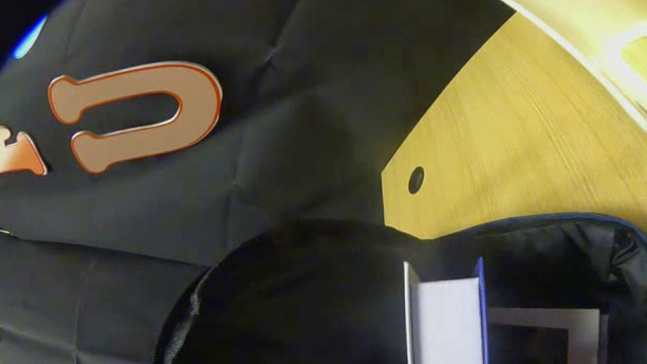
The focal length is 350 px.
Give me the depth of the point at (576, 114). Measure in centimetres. 27.3 centimetres.
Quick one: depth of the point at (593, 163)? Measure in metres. 0.239 metres.
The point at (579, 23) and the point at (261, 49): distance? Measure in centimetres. 40.1 centimetres.
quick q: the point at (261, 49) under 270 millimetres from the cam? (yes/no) No.
